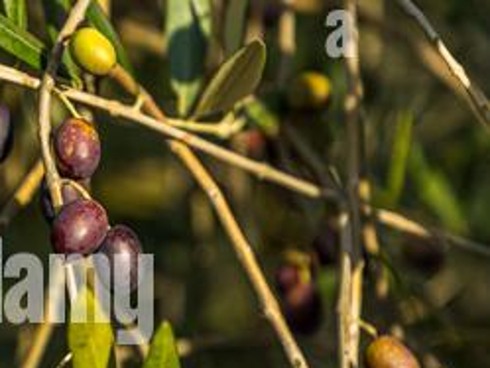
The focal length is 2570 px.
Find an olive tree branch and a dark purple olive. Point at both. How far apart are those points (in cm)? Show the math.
Olive tree branch: pixel (246, 260), depth ≈ 87.5 cm
Dark purple olive: pixel (119, 260), depth ≈ 77.3 cm
Difference in the image plane ≈ 4.7 cm
Depth difference = 87.5 - 77.3 = 10.2 cm
Total distance = √(difference in the image plane² + depth difference²) = √(4.7² + 10.2²) = 11.2 cm
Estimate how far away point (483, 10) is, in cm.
116.0
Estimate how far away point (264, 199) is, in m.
1.04
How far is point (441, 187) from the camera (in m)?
1.10
